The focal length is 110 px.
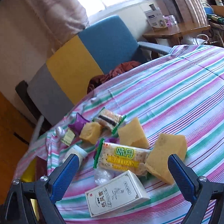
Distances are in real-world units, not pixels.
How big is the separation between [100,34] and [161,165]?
966 millimetres

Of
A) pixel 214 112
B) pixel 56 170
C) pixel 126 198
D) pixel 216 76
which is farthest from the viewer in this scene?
pixel 216 76

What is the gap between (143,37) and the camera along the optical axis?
3.275 ft

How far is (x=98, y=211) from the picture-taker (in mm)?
128

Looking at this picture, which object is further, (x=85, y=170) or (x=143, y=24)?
(x=143, y=24)

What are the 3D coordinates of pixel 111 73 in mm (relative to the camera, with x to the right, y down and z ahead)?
(-4, -226, 639)

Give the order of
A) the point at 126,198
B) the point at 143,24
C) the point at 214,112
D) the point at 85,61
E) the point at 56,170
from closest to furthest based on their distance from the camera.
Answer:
the point at 56,170
the point at 126,198
the point at 214,112
the point at 85,61
the point at 143,24

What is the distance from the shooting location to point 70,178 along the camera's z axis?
8.7cm

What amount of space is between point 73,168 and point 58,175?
0.92 inches

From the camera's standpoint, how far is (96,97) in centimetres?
46.6

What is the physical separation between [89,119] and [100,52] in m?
0.651

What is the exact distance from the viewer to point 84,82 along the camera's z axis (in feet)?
3.045

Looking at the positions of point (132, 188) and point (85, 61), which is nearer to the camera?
point (132, 188)

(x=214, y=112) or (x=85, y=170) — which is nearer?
(x=214, y=112)

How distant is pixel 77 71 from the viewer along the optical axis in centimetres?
88.1

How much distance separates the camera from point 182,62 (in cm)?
35.4

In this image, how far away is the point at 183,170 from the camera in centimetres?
7.0

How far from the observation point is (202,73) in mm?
264

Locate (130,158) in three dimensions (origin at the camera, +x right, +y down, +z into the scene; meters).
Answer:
(0.033, 0.083, 0.191)

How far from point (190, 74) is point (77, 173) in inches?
18.05

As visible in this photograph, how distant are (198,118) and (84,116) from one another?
14.58 inches

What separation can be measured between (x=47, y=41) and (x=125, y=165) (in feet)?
4.320

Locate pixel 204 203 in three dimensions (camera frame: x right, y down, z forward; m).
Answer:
(0.051, 0.051, 0.032)
